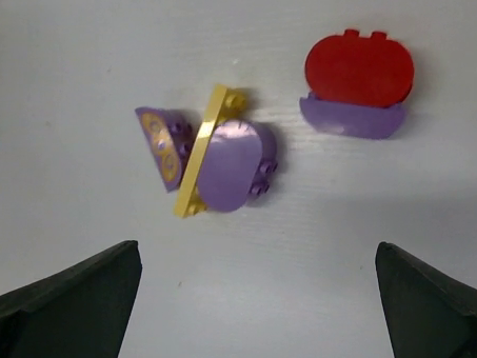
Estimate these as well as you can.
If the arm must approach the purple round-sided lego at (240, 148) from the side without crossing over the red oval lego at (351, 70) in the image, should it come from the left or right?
left

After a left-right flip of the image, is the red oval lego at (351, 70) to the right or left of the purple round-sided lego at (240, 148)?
left

